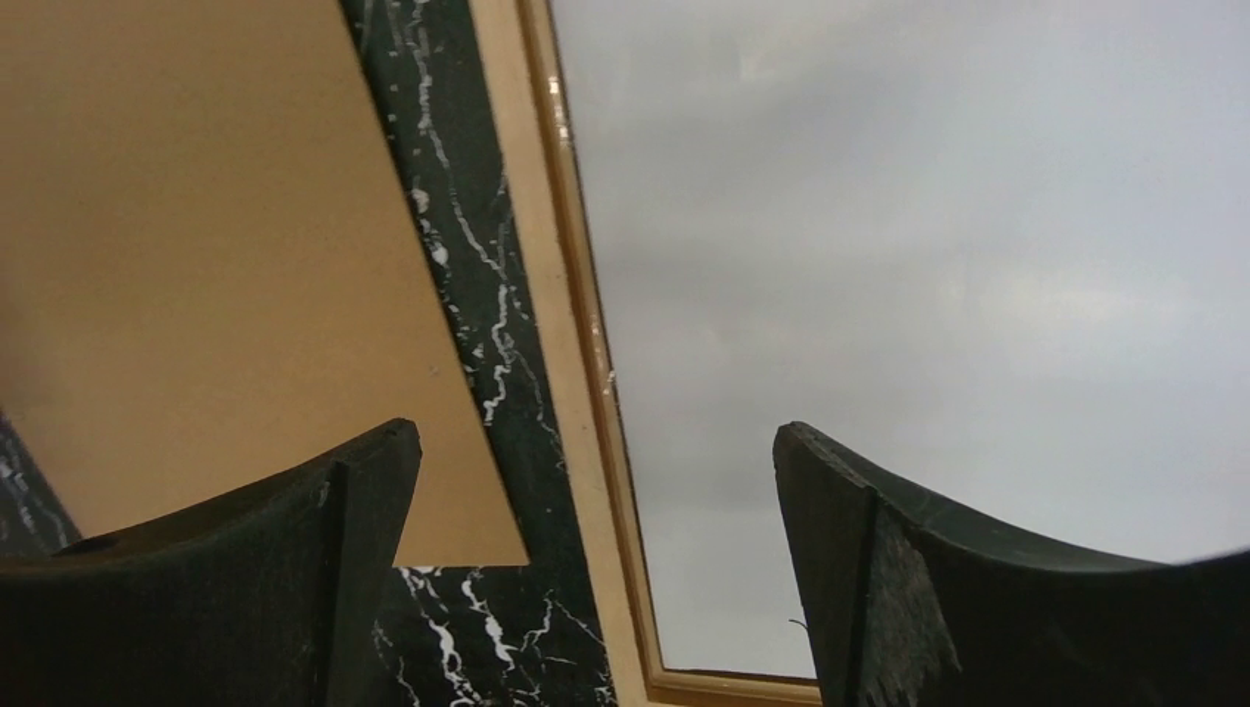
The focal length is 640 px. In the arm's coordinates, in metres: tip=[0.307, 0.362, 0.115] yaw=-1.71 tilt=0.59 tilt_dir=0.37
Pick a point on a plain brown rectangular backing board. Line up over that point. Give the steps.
Plain brown rectangular backing board: pixel (223, 324)
Where the gripper would land: (680, 319)
Offset right in the picture ≈ -0.216 m
Offset up in the picture ≈ -0.020 m
Picture right, in the arm's axes = (cos(yaw), sin(yaw)) = (cos(-1.71), sin(-1.71)) = (-0.139, -0.990)
Picture up, in the arm's axes = (-sin(yaw), cos(yaw)) = (0.990, -0.139)
Move = offset right × picture right + offset up × picture up = -0.216 × (-0.139, -0.990) + (-0.020) × (0.990, -0.139) = (0.010, 0.217) m
Target = tip + move = (0.307, 0.362) + (0.010, 0.217) = (0.317, 0.579) m
Length of the move = √(0.010² + 0.217²) = 0.217 m
Lined up to begin with (within 0.02 m)? 0.217 ≥ 0.02, so no
